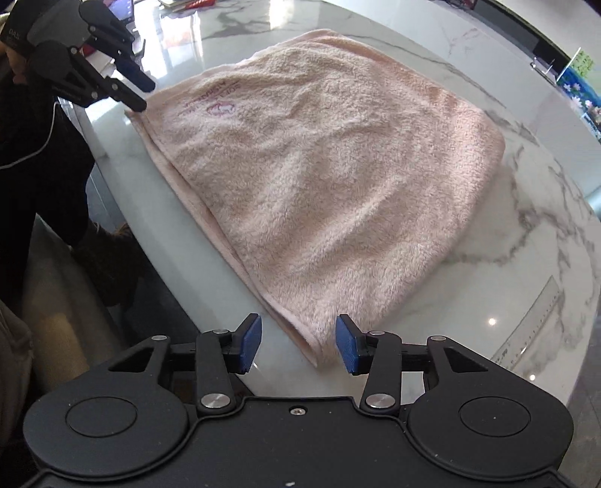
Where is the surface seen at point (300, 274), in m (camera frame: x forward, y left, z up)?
(0.205, 0.000, -0.015)

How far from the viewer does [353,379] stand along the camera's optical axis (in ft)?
0.626

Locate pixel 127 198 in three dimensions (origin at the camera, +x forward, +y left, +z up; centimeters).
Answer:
(23.4, 16.8, 5.4)

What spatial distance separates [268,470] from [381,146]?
0.276 m

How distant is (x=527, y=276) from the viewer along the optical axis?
0.760 ft

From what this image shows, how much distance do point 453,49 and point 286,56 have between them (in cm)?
127.5

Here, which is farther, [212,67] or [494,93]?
[494,93]

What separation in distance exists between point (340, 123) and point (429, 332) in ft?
0.710

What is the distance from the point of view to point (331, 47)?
1.084 feet

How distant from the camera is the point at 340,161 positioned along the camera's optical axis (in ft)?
0.811

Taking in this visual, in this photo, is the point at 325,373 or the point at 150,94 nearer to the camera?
the point at 325,373

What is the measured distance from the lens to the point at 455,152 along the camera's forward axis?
0.265m

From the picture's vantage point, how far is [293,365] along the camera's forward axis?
0.192 m

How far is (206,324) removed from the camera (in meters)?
0.199

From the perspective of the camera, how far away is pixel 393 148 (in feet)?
0.848

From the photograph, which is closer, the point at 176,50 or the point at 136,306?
the point at 176,50

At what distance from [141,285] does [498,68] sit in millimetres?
1651
